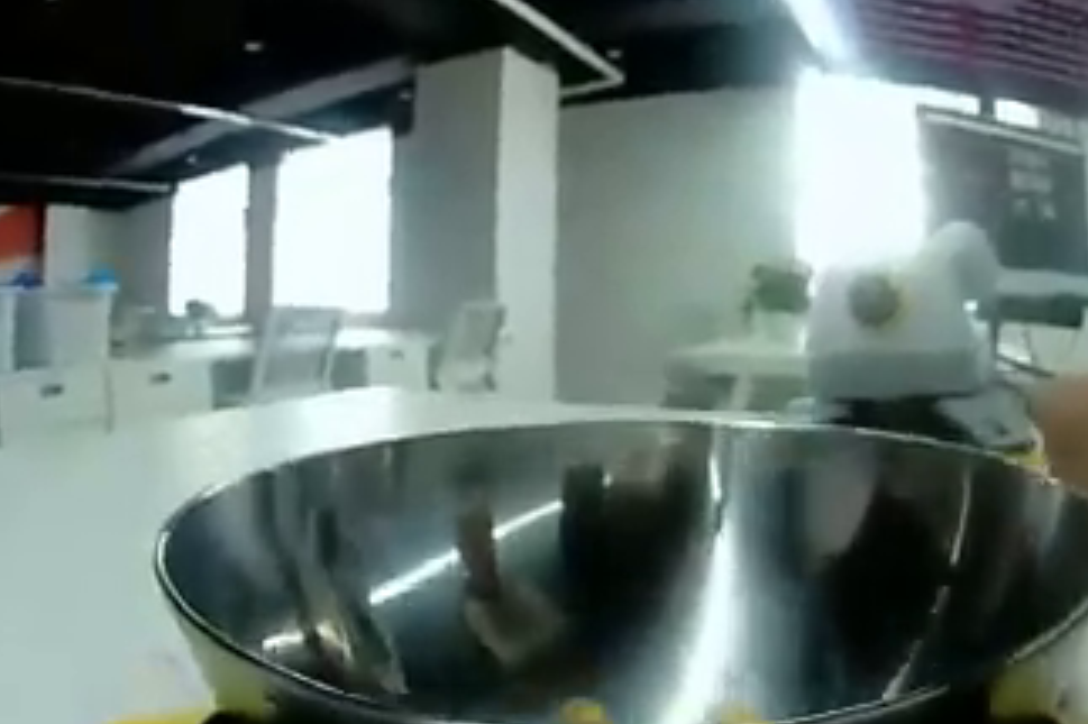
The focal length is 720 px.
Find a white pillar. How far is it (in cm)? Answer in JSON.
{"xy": [473, 193], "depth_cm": 419.2}
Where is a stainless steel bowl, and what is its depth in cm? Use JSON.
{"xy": [631, 681], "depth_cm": 19.5}
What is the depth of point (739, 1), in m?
3.698
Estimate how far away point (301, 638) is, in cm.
15.6
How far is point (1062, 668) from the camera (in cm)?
8.3
